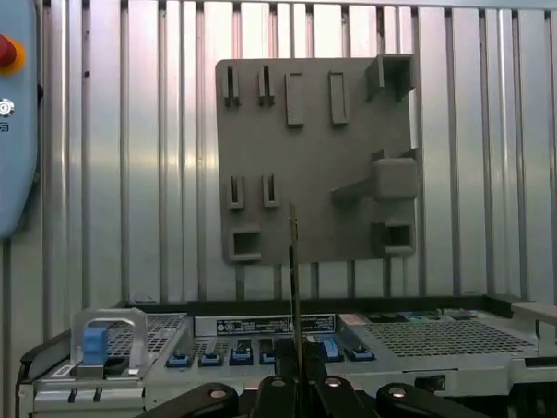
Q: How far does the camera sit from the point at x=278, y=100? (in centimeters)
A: It's about 38.6 cm away.
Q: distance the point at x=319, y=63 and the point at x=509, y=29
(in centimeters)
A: Close to 22.7 cm.
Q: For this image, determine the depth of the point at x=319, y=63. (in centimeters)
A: The point at x=319, y=63 sits about 39.3 cm away.
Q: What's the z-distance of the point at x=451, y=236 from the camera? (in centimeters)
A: The depth is 40.1 cm.
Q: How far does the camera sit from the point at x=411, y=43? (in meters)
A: The depth is 0.411 m.
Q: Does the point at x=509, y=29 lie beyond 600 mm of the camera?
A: no
